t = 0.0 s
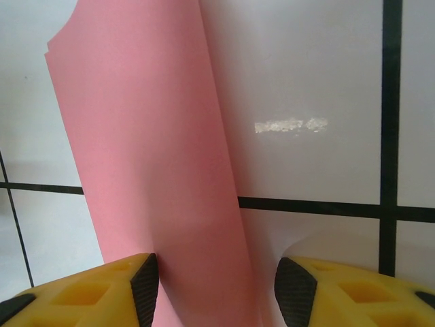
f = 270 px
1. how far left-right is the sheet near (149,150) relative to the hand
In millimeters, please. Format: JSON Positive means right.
{"right_mm": -23}
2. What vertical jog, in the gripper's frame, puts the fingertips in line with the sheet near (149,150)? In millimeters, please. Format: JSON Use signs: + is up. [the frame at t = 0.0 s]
{"up_mm": 40}
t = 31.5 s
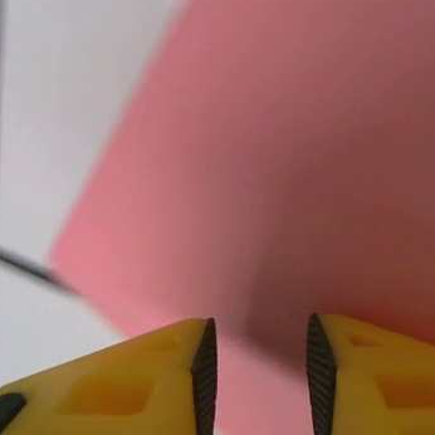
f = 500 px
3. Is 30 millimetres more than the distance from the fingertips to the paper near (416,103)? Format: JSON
{"answer": false}
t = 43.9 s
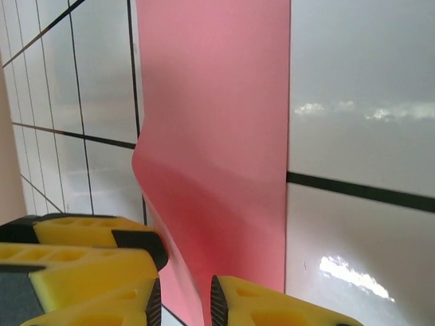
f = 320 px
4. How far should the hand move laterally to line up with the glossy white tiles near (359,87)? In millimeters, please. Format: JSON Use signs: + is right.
{"right_mm": 45}
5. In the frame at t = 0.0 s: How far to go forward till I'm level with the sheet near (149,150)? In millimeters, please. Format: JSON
{"answer_mm": 8}
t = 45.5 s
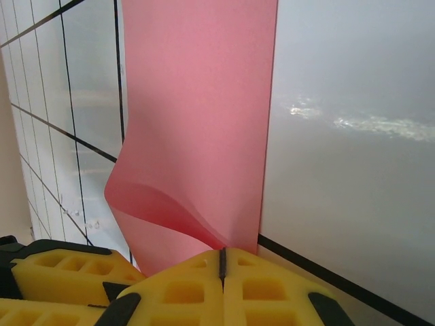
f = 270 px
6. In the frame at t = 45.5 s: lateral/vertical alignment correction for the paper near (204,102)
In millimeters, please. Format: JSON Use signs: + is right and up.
{"right_mm": -7, "up_mm": 49}
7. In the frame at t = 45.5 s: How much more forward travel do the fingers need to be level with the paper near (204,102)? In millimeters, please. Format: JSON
{"answer_mm": 33}
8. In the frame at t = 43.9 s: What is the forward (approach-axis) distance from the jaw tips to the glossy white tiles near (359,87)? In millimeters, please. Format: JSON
{"answer_mm": 17}
